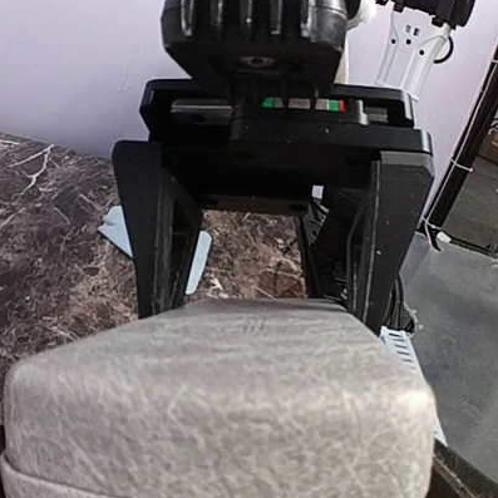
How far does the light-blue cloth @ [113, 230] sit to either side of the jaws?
116 millimetres left

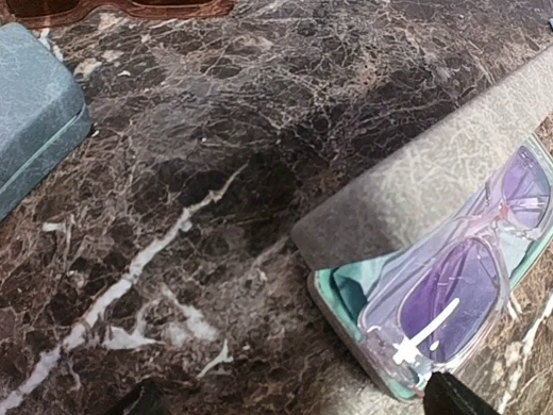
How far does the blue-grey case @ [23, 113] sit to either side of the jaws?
101 millimetres left

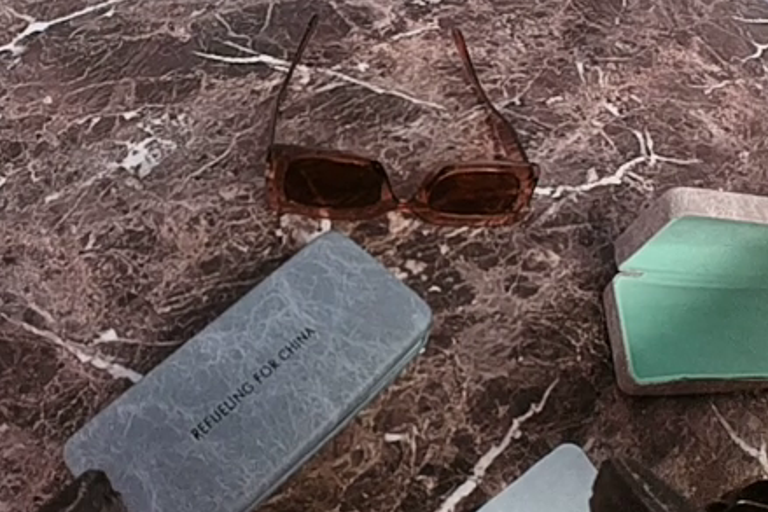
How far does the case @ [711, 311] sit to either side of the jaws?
209 millimetres right

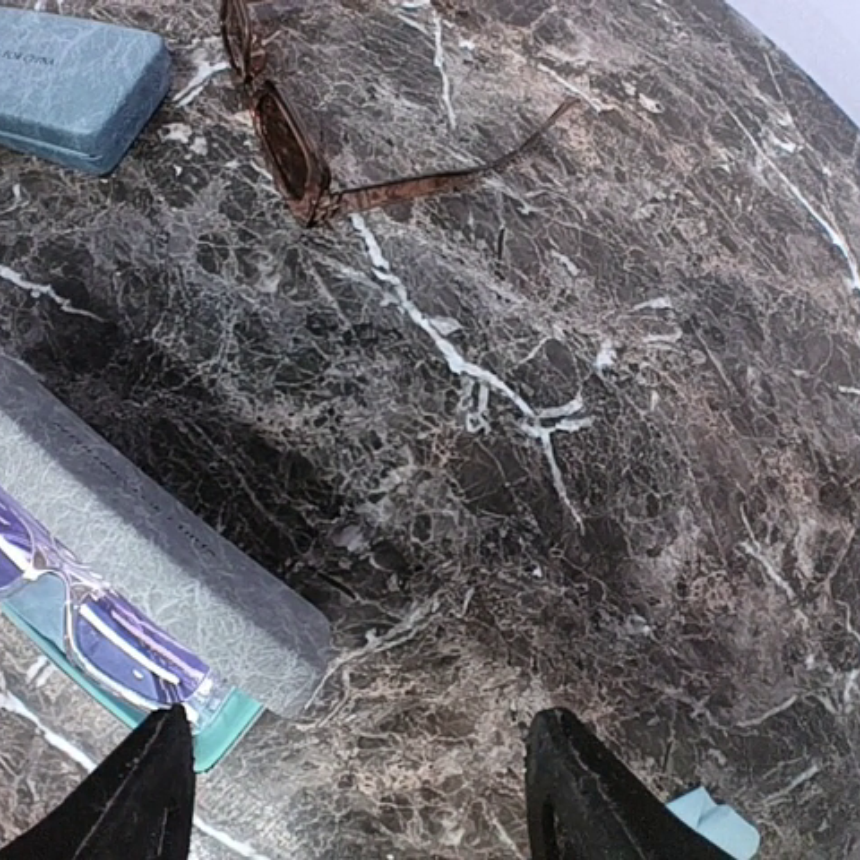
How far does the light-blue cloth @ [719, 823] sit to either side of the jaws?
178 millimetres right

